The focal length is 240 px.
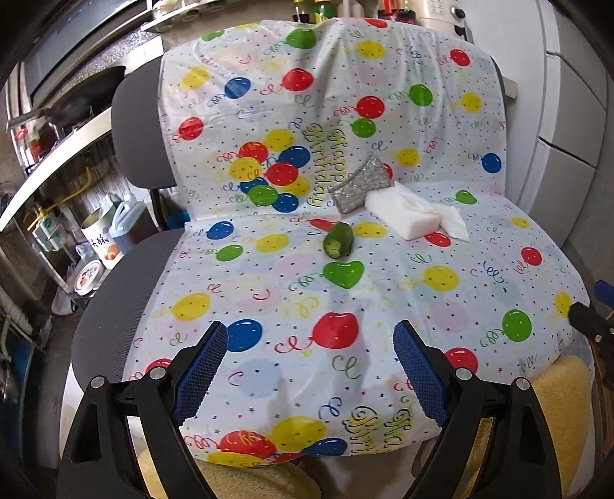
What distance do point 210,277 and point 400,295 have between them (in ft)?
0.771

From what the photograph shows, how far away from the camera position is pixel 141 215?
2.461ft

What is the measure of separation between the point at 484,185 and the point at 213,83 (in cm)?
55.1

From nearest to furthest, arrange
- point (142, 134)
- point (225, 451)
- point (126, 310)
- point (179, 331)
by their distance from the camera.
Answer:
point (225, 451) → point (179, 331) → point (126, 310) → point (142, 134)

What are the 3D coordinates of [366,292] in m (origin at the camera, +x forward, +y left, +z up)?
(0.239, -0.059, -0.032)

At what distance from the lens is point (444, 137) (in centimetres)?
34.8

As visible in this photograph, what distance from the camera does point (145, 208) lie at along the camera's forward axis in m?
0.780

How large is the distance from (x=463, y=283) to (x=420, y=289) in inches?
2.58

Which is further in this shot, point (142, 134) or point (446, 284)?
point (142, 134)

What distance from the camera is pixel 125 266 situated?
1.075ft

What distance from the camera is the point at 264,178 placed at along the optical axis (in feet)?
1.222

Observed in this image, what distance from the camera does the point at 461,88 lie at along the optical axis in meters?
0.285

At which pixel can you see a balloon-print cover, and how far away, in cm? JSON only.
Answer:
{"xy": [383, 307], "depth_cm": 22.3}

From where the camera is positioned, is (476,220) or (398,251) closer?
(398,251)

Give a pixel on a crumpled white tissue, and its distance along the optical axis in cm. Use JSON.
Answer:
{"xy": [453, 222], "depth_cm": 32.7}

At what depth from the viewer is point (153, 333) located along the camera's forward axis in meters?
0.231

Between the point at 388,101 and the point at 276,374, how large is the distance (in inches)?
16.35

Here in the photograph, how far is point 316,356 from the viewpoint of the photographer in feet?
0.644

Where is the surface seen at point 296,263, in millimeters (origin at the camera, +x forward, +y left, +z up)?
(286, 15, -2)
